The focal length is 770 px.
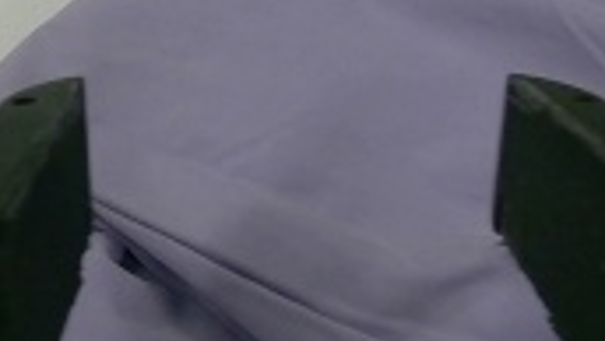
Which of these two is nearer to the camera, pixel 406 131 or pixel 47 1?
pixel 406 131

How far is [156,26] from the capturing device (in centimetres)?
18.4

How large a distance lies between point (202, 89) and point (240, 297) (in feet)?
0.170

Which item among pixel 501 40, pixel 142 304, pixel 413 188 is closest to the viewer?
pixel 142 304

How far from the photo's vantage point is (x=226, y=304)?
0.152 metres

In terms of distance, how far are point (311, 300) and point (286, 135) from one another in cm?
3.9

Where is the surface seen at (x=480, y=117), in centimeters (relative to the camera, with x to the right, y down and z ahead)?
(4.2, -1.3, 18.6)

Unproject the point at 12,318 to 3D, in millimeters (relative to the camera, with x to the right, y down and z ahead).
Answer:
(-26, 13, 68)

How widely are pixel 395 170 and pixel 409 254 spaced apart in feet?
0.068

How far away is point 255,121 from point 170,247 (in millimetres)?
39

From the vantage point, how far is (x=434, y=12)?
197 mm

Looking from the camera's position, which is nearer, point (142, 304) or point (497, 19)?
point (142, 304)

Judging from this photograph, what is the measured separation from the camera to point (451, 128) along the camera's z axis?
0.601 ft

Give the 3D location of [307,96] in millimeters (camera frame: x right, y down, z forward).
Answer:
(1, -18, 180)

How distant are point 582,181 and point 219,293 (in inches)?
3.26

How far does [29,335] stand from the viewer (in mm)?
73

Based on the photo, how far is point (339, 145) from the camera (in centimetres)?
17.6

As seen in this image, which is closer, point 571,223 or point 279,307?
point 571,223

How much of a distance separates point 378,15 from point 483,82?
3.1 centimetres

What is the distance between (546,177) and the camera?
94 mm

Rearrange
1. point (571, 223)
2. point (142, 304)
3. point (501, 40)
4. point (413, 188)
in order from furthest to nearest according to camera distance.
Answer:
1. point (501, 40)
2. point (413, 188)
3. point (142, 304)
4. point (571, 223)

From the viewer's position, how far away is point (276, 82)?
181 millimetres

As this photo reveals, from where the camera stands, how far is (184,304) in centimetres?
15.5
